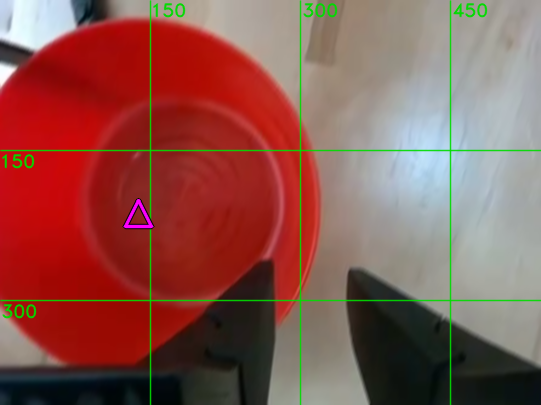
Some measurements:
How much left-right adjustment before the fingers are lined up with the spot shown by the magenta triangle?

Left: 0.067m

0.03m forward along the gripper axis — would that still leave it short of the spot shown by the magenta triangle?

Yes

